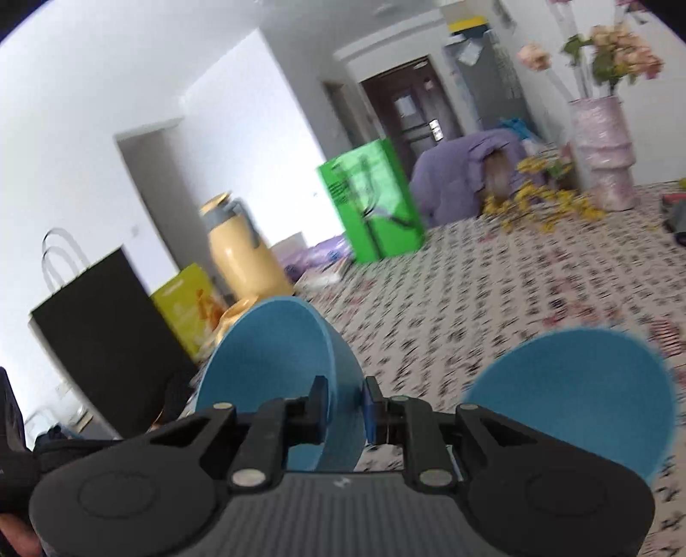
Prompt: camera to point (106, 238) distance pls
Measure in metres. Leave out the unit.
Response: 2.23

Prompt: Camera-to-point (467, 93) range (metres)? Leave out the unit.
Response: 2.41

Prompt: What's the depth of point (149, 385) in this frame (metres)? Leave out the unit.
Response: 0.56

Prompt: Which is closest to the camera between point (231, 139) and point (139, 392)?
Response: point (139, 392)

